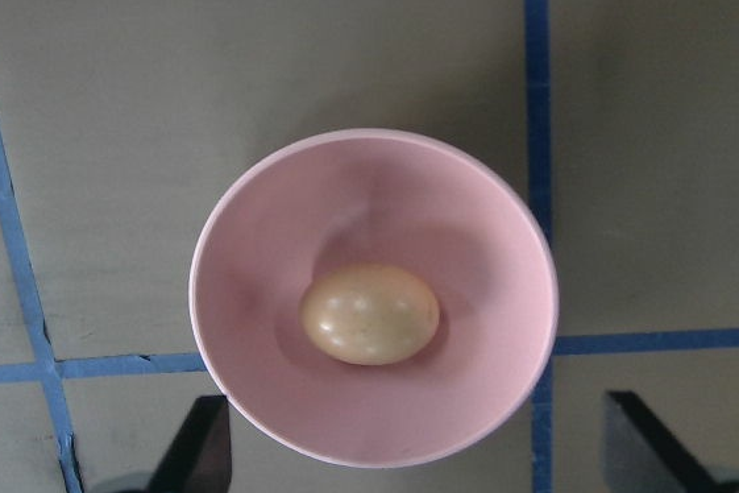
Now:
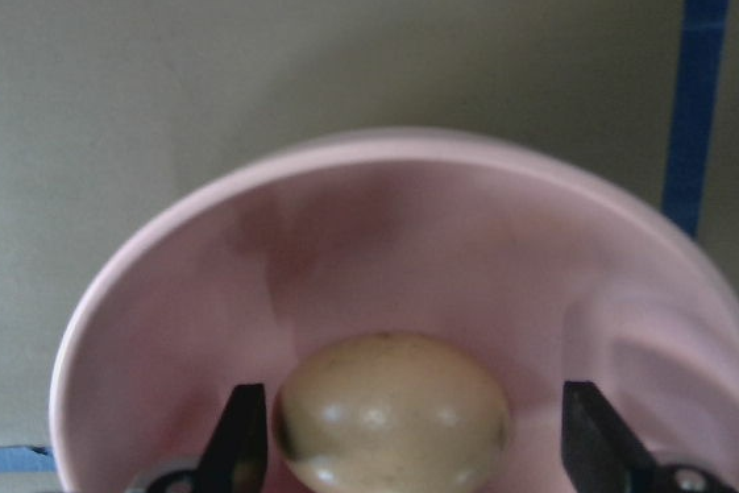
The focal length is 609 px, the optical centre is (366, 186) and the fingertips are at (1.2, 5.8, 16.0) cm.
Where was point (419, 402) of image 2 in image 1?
[385, 296]
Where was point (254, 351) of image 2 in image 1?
[289, 276]
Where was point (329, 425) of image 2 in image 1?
[332, 308]
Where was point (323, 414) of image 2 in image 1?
[328, 302]
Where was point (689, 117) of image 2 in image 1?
[537, 136]
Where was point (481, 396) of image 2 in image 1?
[422, 295]
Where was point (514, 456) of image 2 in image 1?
[449, 347]
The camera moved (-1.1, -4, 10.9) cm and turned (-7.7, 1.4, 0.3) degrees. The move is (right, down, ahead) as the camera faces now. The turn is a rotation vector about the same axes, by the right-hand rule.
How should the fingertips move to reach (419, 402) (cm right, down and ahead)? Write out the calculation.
Match in image 1: (385, 296)
Lens distortion: small
With the camera's turn undone = (385, 296) rotated by (7.7, -1.4, -0.3) degrees = (370, 213)
Shift in y = 213 - 402 = -189 px
Pixels from centre = 213 - 186 = 27 px
Depth = (focal length * move down - pixels from centre * move ahead) / shift = (609 * (-4) - 27 * 10.9) / (-189) = (-2436 - 294.3) / (-189) = -2730.3 / (-189) = 14.4 cm
Right of the camera = (x - centre x) * depth / focal length = (419 - 366) * 14.4 / 609 = 1.3 cm
Down from the camera = (y - centre y) * depth / focal length = (402 - 186) * 14.4 / 609 = 5.1 cm
Offset = (right, down, depth) - fingertips = (1.3, 5.1, 14.4) - (1.2, 5.8, 16.0) = (0.1, -0.7, -1.6) cm
Between the fingers? yes
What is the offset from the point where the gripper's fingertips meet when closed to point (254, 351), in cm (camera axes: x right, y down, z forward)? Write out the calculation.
Match in image 1: (289, 276)
Lens distortion: small
With the camera's turn undone = (289, 276) rotated by (7.7, -1.4, -0.3) degrees = (275, 194)
Shift in y = 194 - 351 = -157 px
Pixels from centre = 194 - 186 = 8 px
Depth = (focal length * move down - pixels from centre * move ahead) / shift = (609 * (-4) - 8 * 10.9) / (-157) = (-2436 - 87.2) / (-157) = -2523.2 / (-157) = 16.1 cm
Right of the camera = (x - centre x) * depth / focal length = (254 - 366) * 16.1 / 609 = -3.0 cm
Down from the camera = (y - centre y) * depth / focal length = (351 - 186) * 16.1 / 609 = 4.4 cm
Offset = (right, down, depth) - fingertips = (-3.0, 4.4, 16.1) - (1.2, 5.8, 16.0) = (-4.2, -1.4, 0.1) cm
Between the fingers? maybe
